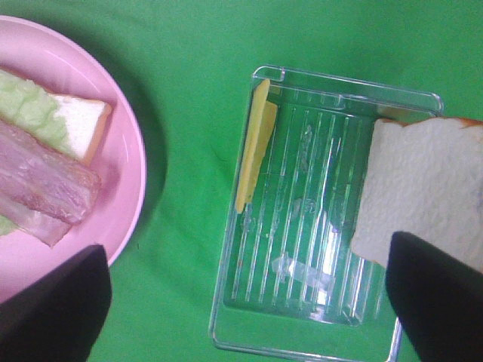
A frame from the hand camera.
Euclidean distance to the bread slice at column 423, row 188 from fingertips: 6.0 in
